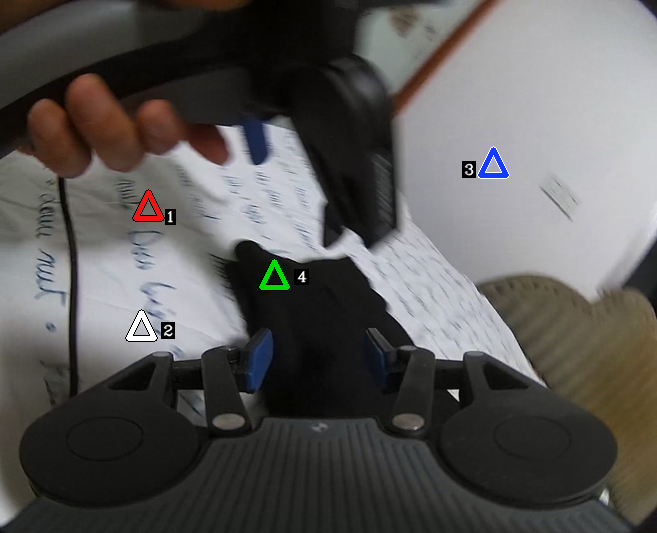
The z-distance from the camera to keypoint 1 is 0.206 m.
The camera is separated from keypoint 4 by 0.220 m.
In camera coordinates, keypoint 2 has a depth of 0.143 m.
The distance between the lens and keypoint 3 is 1.050 m.
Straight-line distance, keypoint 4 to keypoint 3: 1.179 m.
